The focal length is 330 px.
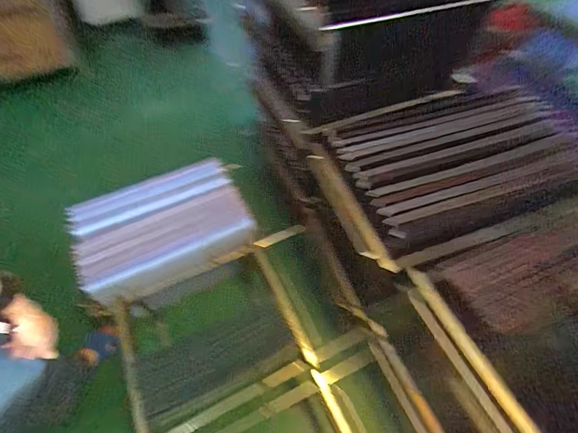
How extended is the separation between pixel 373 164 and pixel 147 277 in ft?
2.229

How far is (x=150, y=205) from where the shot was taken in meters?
1.013

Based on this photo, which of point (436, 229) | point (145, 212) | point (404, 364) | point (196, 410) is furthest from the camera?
point (145, 212)

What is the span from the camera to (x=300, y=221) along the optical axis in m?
1.033

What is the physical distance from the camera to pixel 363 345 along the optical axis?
0.910 m

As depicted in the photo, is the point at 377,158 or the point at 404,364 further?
the point at 404,364

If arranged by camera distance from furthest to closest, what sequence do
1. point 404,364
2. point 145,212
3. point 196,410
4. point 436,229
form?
point 145,212
point 404,364
point 196,410
point 436,229

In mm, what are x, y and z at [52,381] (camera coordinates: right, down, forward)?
(-641, 447, 888)

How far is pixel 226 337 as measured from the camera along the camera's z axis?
3.053 feet

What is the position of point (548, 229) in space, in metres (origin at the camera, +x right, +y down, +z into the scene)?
(0.609, 0.031, 0.771)

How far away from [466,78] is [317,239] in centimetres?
69.8

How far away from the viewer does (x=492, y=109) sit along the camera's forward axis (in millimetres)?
919

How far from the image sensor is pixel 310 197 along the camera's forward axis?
3.604ft

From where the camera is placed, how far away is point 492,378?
575 mm

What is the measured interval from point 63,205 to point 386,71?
97.3cm

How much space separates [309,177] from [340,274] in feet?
1.108

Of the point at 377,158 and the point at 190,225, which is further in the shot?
the point at 190,225

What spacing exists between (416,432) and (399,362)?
6.40 inches

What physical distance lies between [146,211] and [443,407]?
979 millimetres

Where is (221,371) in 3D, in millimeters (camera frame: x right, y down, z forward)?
(-178, 410, 866)

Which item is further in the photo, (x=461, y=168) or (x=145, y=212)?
(x=145, y=212)

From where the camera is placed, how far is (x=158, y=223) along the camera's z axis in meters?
0.991

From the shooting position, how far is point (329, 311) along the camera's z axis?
945 mm
